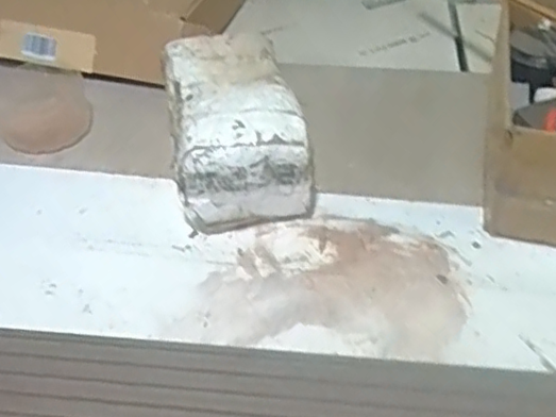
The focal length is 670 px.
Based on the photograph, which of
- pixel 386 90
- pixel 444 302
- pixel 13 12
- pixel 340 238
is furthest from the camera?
pixel 13 12

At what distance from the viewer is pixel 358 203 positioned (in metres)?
0.687

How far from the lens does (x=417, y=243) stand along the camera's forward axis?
637 mm

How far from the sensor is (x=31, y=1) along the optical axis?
105.0 cm

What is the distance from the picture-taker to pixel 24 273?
0.612 meters

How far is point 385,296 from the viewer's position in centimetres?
58.7

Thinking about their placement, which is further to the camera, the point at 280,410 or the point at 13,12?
the point at 13,12

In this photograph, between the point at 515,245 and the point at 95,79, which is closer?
the point at 515,245

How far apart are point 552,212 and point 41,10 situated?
2.763 ft

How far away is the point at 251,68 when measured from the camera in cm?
67.4

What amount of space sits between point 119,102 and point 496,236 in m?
0.466

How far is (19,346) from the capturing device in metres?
0.462

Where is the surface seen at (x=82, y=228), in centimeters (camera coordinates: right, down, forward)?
(-19.5, 2.0, 65.8)

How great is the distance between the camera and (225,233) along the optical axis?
25.46 inches

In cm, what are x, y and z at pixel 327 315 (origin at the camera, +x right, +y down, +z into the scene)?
(4.2, 9.0, 56.6)

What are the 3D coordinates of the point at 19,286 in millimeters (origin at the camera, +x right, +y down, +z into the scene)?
(-235, 71, 597)

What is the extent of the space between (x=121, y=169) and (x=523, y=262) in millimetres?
421

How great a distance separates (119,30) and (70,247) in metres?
0.598

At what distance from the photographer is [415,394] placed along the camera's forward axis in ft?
1.412

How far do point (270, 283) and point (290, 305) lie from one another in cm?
3.2

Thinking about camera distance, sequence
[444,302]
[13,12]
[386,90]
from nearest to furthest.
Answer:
[444,302] → [386,90] → [13,12]

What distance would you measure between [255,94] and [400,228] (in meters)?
0.191

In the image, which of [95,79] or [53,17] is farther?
[53,17]
